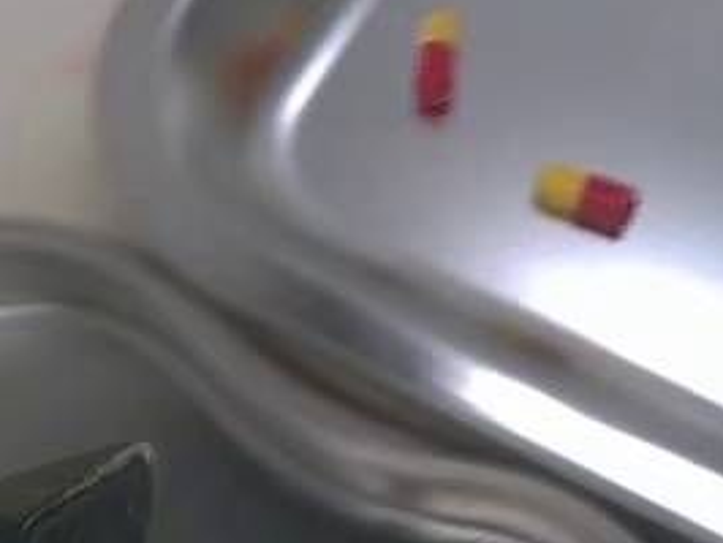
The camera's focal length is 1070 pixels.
Q1. Give the depth of point column 680, row 408 relative to the camera.
A1. 17.8cm

Q2. What's the straight distance from point column 305, row 134 over to point column 721, row 462?
A2. 10.3cm

Q3. the depth at point column 452, row 392?
A3. 15.8cm

Q4. Point column 479, row 131 and point column 721, row 462: which one is nearer to the camera?
A4. Point column 721, row 462

Q5. depth from camera for point column 433, row 490
A5. 16.7cm

Q6. Any idea how far point column 433, row 490 is from point column 680, row 408?
A6. 4.6cm

